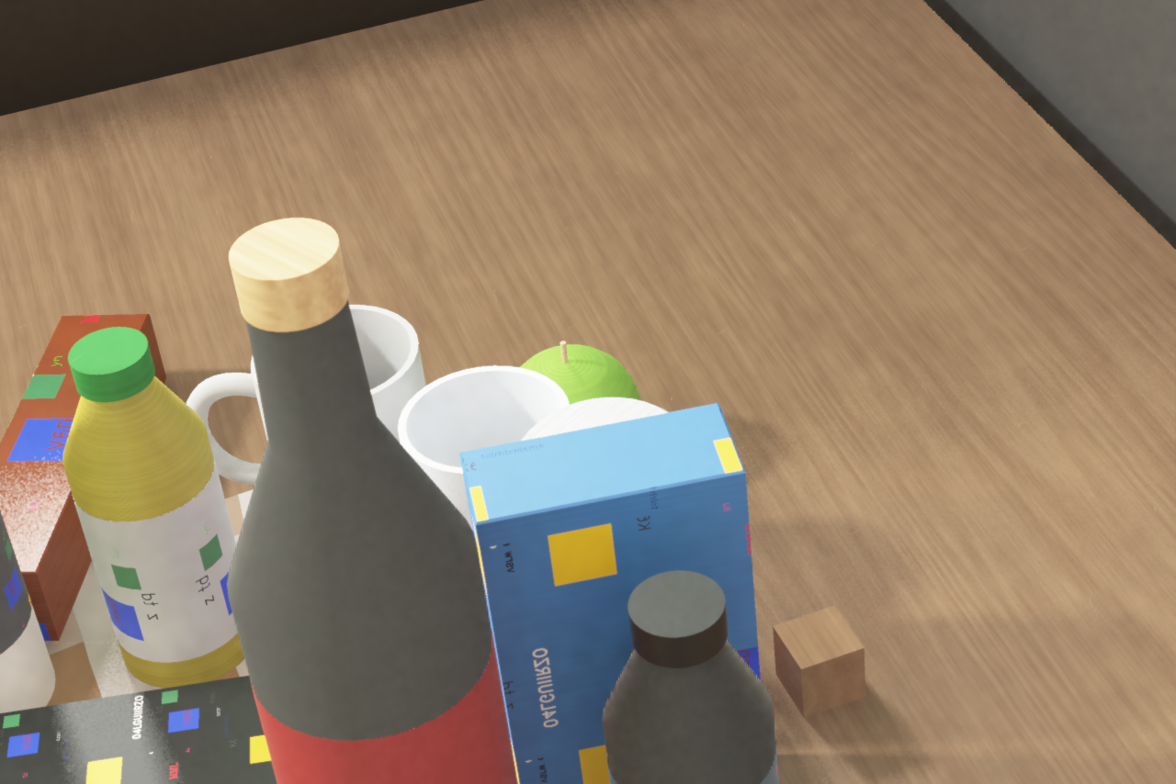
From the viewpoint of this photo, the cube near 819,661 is 85 cm away.
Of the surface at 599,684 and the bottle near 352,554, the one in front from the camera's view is the bottle near 352,554.
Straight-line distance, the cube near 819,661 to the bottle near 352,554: 27 cm.
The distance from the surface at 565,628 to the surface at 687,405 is 30 cm.
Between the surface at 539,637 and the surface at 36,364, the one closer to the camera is the surface at 539,637.
